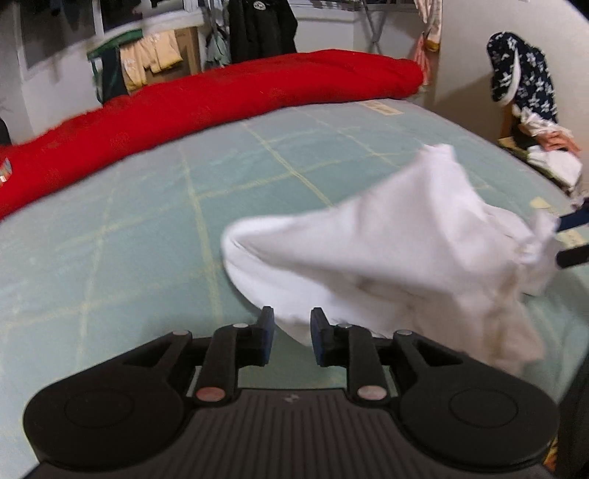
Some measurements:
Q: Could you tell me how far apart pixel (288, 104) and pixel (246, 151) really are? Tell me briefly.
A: The actual distance between pixel (288, 104) and pixel (246, 151) is close to 272 mm.
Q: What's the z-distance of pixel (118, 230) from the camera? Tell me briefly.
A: In this image, the depth of pixel (118, 230) is roughly 333 mm.
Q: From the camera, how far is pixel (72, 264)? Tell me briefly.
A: The estimated depth of pixel (72, 264) from the camera is 286 mm.
